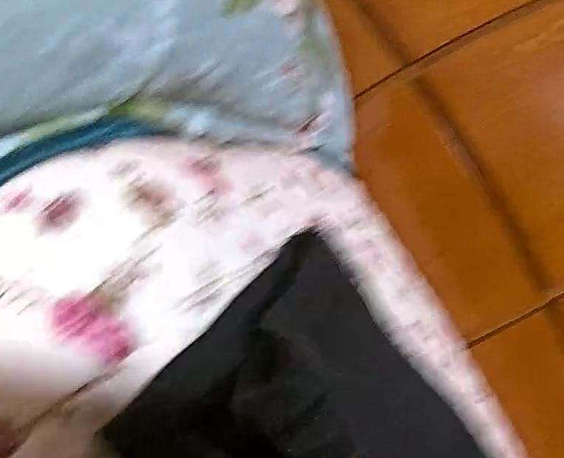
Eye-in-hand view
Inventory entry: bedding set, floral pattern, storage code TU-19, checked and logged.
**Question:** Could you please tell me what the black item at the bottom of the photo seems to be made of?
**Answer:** It seems to be made of cloth.

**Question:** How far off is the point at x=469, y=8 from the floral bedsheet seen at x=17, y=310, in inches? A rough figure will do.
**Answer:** 26 inches.

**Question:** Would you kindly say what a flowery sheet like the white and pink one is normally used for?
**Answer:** It is normally used to cover a bed or mattress.

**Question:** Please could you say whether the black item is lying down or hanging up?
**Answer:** Lying down

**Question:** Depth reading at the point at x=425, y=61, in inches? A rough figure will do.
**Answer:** 24 inches.

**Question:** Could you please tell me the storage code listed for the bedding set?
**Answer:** TU-19

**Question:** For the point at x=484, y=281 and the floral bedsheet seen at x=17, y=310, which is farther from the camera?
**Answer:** The point at x=484, y=281.

